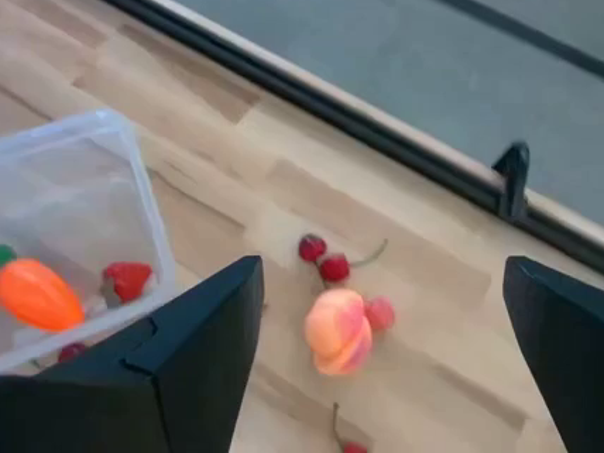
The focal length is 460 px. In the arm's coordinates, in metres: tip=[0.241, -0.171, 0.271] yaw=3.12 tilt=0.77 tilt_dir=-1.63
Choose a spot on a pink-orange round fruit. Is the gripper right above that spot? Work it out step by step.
Pink-orange round fruit: pixel (336, 329)
Going straight down, the gripper lands at: (354, 361)
Error right in the picture: about -0.013 m
Error up in the picture: about 0.023 m
Picture right, in the arm's axes = (cos(yaw), sin(yaw)) = (cos(3.12), sin(3.12)) = (-1.000, 0.022)
Picture up, in the arm's axes = (-sin(yaw), cos(yaw)) = (-0.022, -1.000)
Move = error right * picture right + error up * picture up = -0.013 * (-1.000, 0.022) + 0.023 * (-0.022, -1.000) = (0.012, -0.023) m
New position = tip + move = (0.241, -0.171) + (0.012, -0.023) = (0.253, -0.194) m
Distance to move = sqrt(0.012^2 + (-0.023)^2) = 0.026 m
Lined up (within 0.02 m)? 0.026 >= 0.02, so no
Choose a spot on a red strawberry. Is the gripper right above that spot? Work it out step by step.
Red strawberry: pixel (127, 280)
Going straight down, the gripper lands at: (354, 361)
Error right in the picture: about -0.185 m
Error up in the picture: about 0.063 m
Picture right, in the arm's axes = (cos(yaw), sin(yaw)) = (cos(3.12), sin(3.12)) = (-1.000, 0.022)
Picture up, in the arm's axes = (-sin(yaw), cos(yaw)) = (-0.022, -1.000)
Move = error right * picture right + error up * picture up = -0.185 * (-1.000, 0.022) + 0.063 * (-0.022, -1.000) = (0.184, -0.067) m
New position = tip + move = (0.241, -0.171) + (0.184, -0.067) = (0.425, -0.238) m
Distance to move = sqrt(0.184^2 + (-0.067)^2) = 0.196 m
Lined up (within 0.02 m)? 0.196 >= 0.02, so no
